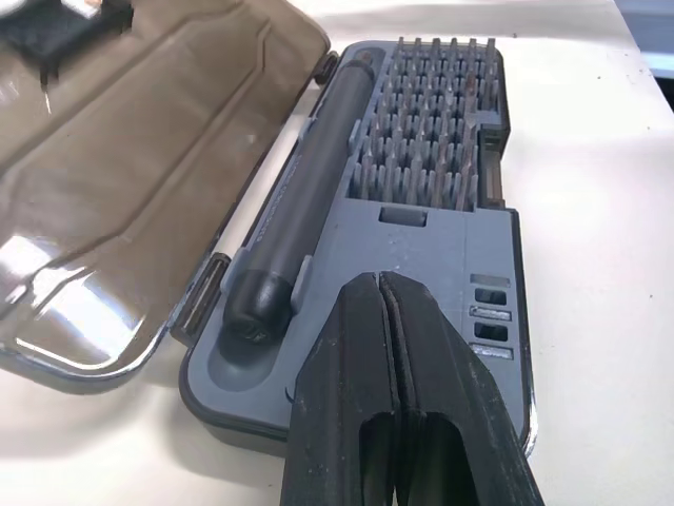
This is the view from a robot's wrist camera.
Of the two, the screwdriver bit case at (x=443, y=210) and point (x=197, y=152), the one nearest the camera is the screwdriver bit case at (x=443, y=210).
Of the two, point (x=24, y=303) and point (x=183, y=17), the one nearest the camera is point (x=24, y=303).
Of the two, point (x=299, y=404) and point (x=593, y=292), the one nearest the camera is point (x=299, y=404).
Of the two, point (x=35, y=148) and point (x=173, y=425), the one nearest the camera is point (x=173, y=425).
The screwdriver bit case at (x=443, y=210) and point (x=24, y=303) sit about 5 inches from each other.
